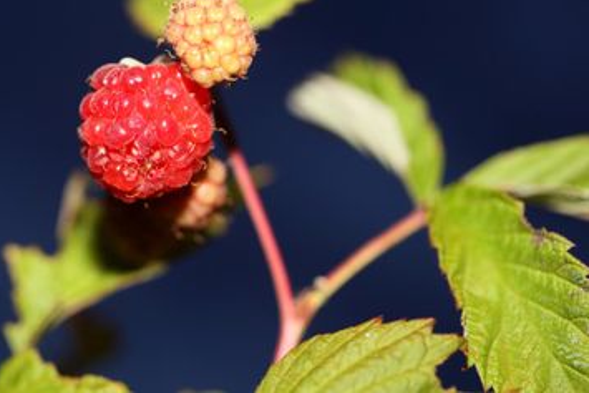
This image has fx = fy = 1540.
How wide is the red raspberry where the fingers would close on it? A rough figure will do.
16 mm
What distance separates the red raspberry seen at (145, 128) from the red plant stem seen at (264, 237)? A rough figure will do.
25 mm
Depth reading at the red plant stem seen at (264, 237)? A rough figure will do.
188 mm
